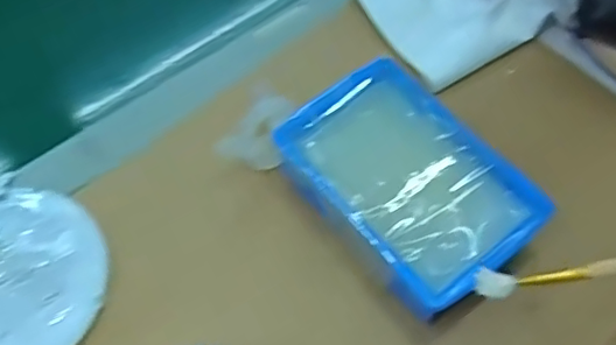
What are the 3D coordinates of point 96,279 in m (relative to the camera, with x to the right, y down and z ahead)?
(-0.129, 0.065, 0.397)

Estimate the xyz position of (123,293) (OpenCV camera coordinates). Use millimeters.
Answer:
(-114, 74, 402)

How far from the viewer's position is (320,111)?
1.300 ft

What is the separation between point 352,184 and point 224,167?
0.094 m

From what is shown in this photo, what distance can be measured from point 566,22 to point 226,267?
0.302 m

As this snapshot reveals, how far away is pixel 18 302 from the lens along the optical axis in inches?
14.93

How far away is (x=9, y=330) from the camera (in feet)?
1.231

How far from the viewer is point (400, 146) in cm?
38.9

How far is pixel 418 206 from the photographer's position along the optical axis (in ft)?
1.221

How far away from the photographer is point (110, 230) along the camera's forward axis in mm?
409

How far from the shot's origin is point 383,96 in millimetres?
403

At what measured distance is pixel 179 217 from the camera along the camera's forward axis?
419 millimetres

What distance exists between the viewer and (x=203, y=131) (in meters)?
0.429

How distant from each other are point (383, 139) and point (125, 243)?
0.567 ft

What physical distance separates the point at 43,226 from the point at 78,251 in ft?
0.086

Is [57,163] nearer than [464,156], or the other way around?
[464,156]

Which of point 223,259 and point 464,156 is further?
point 223,259

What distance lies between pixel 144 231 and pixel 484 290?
8.75 inches

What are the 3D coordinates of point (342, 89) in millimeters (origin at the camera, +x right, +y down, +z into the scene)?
(21, -51, 402)

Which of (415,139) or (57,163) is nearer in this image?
(415,139)

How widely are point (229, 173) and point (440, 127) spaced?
5.43 inches
